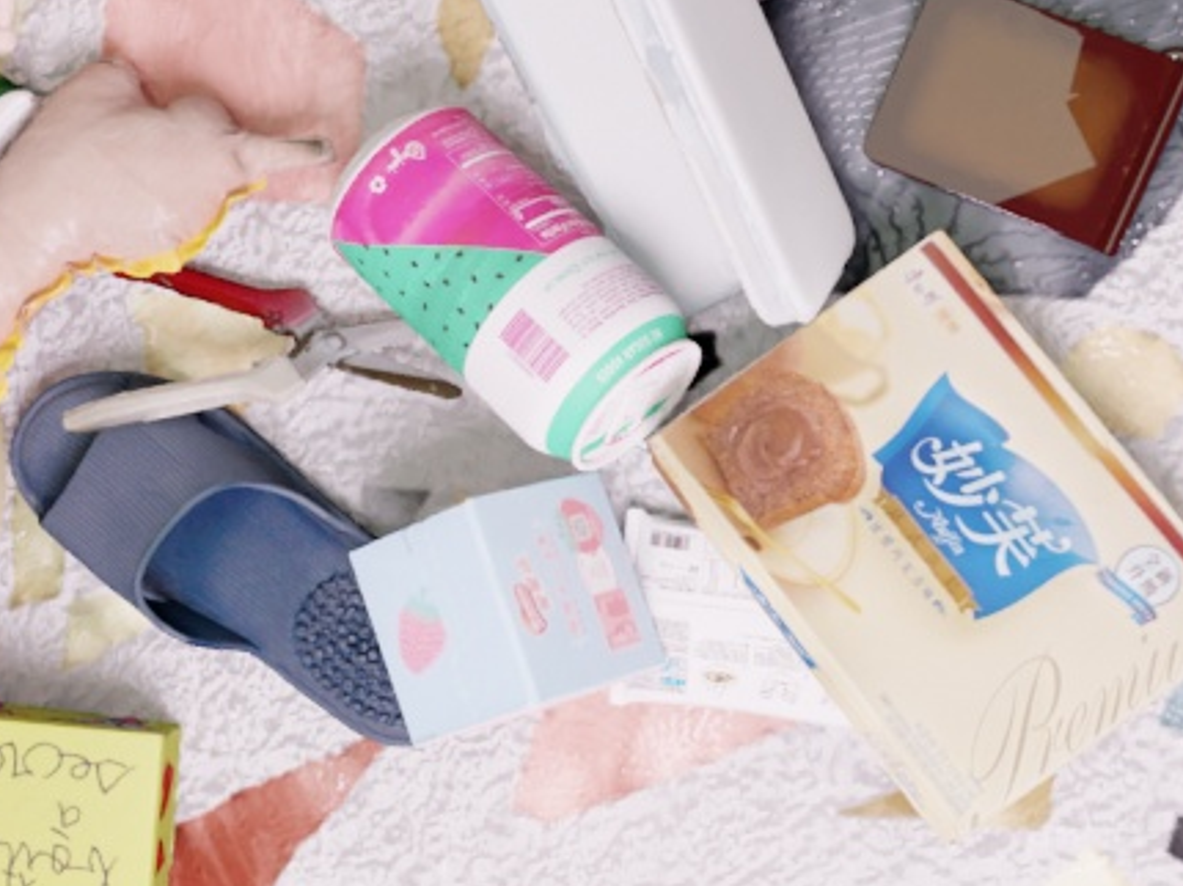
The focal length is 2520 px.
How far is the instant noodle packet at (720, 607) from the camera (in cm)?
110.4
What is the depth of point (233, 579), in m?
1.13
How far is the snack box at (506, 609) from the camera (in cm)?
110.3
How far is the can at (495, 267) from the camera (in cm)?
111.4
